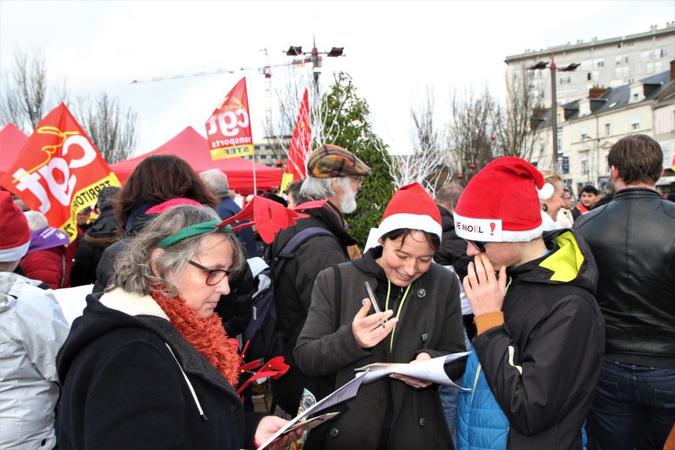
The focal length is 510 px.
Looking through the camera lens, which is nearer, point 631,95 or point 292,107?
point 292,107

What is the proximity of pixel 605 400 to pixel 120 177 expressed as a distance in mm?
10619

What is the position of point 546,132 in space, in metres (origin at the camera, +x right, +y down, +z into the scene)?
(21.00, -9.35, 51.09)

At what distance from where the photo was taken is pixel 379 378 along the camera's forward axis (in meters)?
2.27

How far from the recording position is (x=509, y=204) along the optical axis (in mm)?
2129

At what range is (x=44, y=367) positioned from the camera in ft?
7.79

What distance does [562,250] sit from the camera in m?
2.15

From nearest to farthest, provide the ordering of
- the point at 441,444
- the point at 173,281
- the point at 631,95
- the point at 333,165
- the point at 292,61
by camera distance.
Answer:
the point at 173,281 < the point at 441,444 < the point at 333,165 < the point at 292,61 < the point at 631,95

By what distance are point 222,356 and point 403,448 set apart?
0.99 metres

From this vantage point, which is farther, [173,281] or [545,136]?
[545,136]

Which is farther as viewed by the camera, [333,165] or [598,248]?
[333,165]

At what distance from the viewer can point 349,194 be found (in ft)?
13.0

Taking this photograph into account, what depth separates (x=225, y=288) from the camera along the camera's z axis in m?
1.98

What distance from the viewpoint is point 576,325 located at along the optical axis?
1903mm

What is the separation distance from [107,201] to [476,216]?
429 centimetres

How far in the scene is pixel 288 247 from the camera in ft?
11.3

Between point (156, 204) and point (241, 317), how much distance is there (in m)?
0.97

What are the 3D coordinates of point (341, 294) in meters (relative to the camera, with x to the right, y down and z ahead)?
(0.02, 0.36, 2.60)

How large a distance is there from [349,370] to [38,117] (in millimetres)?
24275

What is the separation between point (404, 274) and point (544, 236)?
67 cm

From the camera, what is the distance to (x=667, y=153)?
3678 centimetres

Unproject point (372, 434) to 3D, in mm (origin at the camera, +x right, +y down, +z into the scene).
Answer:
(161, 954, 2314)

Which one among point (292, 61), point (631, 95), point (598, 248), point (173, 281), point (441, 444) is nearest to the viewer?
point (173, 281)
